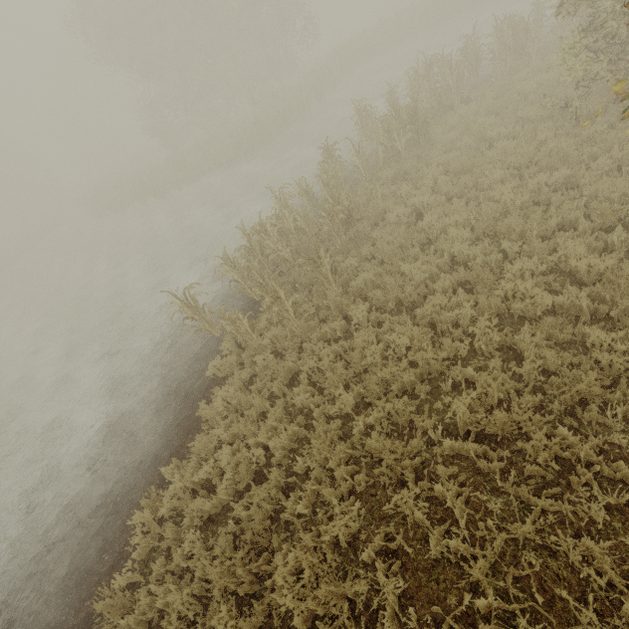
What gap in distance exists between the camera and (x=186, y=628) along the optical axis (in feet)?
14.8

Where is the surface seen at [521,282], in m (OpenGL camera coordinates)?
(3.53, 0.55, -5.45)

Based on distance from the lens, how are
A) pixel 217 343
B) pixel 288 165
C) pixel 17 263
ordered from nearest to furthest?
pixel 217 343 < pixel 288 165 < pixel 17 263

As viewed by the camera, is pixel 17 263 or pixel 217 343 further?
pixel 17 263

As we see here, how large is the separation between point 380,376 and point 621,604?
3585 millimetres

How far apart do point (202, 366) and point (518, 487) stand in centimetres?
740

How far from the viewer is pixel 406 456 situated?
4.89m

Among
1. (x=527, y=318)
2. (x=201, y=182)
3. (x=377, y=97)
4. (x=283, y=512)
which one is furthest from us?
(x=201, y=182)

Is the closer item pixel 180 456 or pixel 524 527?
pixel 524 527

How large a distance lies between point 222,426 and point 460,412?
453 cm

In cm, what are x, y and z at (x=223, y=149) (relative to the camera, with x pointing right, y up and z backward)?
(-698, 1263, -2438)

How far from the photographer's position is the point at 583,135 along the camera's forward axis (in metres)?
8.21

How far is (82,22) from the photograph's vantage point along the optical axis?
23.6m

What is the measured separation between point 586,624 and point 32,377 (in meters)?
17.9

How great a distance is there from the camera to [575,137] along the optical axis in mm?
8289

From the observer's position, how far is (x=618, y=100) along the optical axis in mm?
8493

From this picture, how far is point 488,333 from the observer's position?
5.82m

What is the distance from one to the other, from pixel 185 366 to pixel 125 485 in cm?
311

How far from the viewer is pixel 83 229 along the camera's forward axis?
3138cm

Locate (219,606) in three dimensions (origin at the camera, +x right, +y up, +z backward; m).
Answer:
(-1.39, -4.29, -4.68)

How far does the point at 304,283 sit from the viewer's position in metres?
8.70

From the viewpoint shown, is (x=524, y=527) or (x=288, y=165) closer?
(x=524, y=527)
